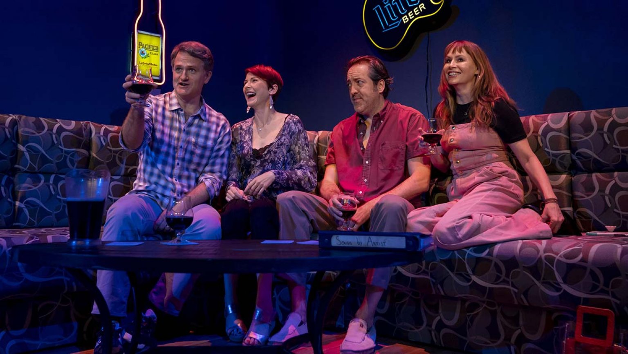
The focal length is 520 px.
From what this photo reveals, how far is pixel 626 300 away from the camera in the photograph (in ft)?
5.47

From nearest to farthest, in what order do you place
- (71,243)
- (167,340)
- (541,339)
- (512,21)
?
1. (71,243)
2. (541,339)
3. (167,340)
4. (512,21)

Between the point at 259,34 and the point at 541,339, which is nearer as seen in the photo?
the point at 541,339

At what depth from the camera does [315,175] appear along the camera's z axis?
279 centimetres

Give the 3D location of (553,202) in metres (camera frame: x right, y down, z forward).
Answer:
(1.03, 0.11, 2.24)

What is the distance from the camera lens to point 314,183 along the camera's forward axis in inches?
109

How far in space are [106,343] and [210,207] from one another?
3.29 feet

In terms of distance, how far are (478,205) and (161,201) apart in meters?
1.46

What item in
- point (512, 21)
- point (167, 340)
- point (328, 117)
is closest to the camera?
point (167, 340)

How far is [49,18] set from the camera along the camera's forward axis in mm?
3062

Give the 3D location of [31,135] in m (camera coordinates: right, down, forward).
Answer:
(-1.47, -0.22, 2.73)

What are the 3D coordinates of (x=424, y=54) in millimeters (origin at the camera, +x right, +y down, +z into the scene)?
(694, -774, 3295)

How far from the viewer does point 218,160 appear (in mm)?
2732

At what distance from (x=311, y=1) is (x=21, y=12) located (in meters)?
1.96

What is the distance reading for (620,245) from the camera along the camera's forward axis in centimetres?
174

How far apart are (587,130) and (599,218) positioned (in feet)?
1.35

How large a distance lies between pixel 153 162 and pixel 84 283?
120cm

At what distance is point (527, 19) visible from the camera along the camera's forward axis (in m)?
2.88

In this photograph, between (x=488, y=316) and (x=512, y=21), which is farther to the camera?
(x=512, y=21)

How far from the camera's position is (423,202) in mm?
2738

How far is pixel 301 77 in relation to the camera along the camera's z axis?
4012mm

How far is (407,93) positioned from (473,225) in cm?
152
